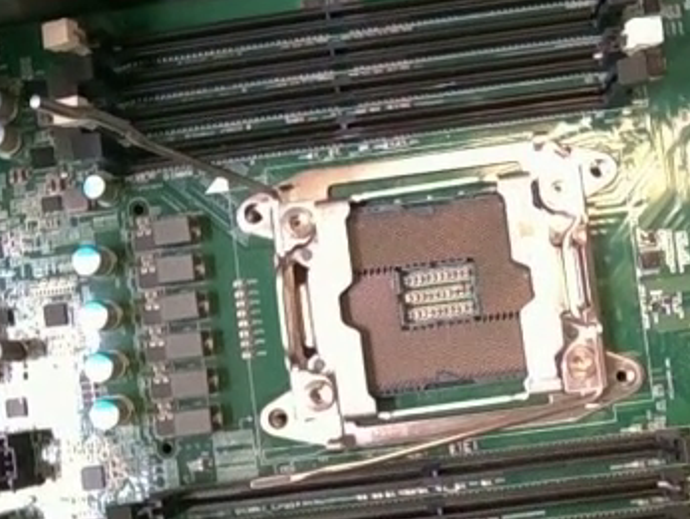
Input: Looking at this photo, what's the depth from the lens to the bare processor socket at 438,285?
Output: About 21.1 cm.
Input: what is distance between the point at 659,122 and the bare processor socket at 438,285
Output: About 7.4 cm.
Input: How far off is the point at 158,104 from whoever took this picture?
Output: About 22.6 cm.
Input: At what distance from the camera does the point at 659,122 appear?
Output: About 20.9 cm.
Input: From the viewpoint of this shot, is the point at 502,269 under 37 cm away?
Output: Yes.
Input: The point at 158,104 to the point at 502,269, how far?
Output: About 10.5 cm.
